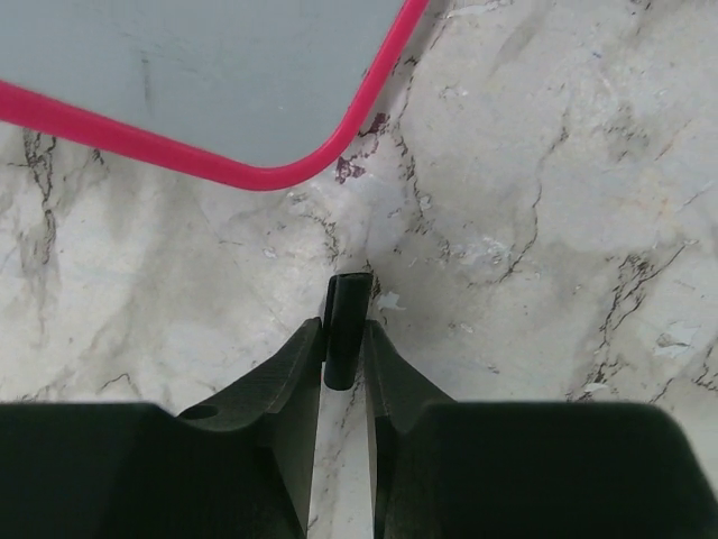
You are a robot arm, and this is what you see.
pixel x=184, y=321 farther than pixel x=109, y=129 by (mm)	82
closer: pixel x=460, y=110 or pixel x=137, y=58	pixel x=137, y=58
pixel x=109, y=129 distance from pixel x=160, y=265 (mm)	84
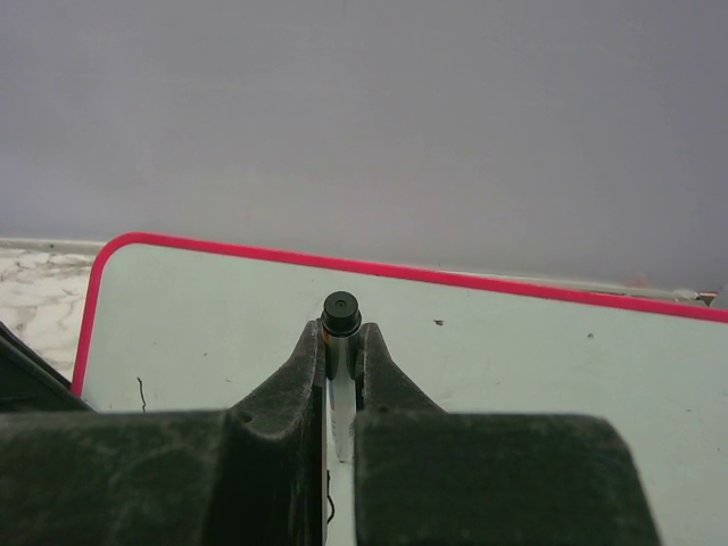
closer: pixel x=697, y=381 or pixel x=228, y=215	pixel x=697, y=381
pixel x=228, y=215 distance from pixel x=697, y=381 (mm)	577
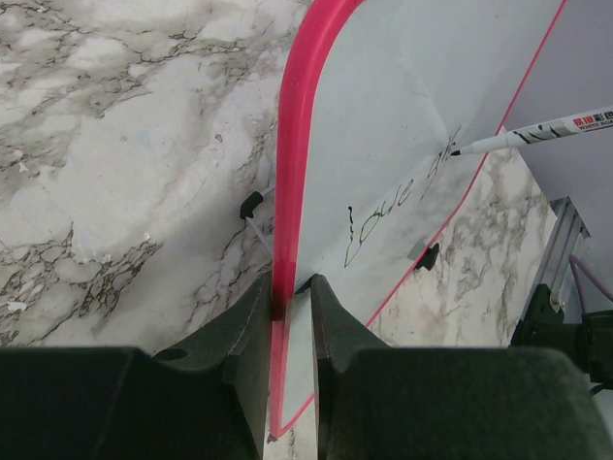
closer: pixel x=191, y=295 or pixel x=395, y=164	pixel x=395, y=164
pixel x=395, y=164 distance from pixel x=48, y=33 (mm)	263
